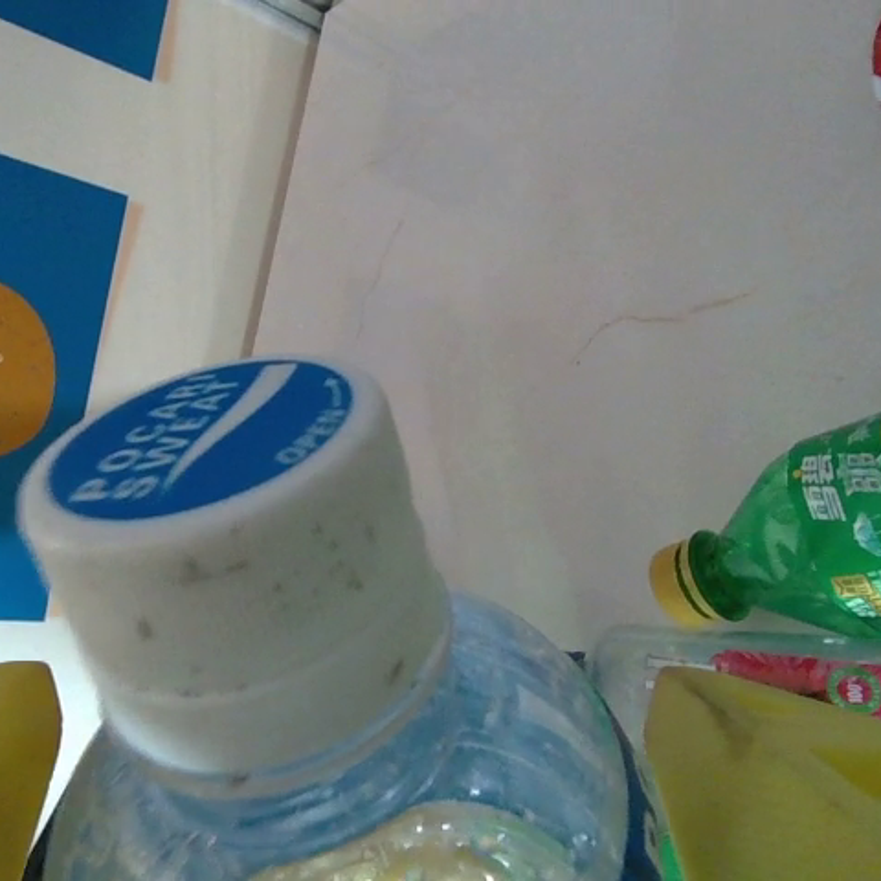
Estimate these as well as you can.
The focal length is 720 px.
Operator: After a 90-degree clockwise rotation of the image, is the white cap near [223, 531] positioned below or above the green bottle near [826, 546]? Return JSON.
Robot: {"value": "above"}
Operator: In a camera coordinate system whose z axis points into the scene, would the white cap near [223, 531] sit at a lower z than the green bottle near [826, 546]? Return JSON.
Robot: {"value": "yes"}
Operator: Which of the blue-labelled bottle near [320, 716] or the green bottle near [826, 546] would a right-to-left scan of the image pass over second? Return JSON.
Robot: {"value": "the blue-labelled bottle"}
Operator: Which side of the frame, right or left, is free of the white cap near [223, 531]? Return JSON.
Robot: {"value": "right"}
